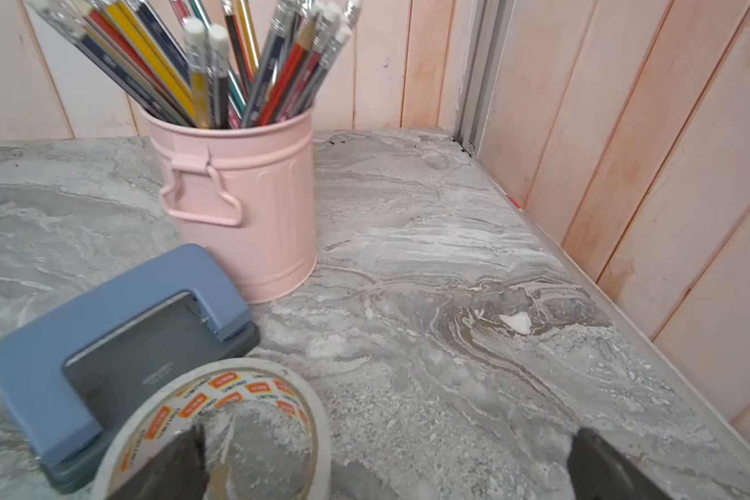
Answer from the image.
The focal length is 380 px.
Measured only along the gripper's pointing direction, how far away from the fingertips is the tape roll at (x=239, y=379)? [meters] 0.080
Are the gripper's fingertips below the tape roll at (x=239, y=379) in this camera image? yes
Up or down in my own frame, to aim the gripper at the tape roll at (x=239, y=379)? down
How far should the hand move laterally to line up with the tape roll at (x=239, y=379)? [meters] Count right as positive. -0.078
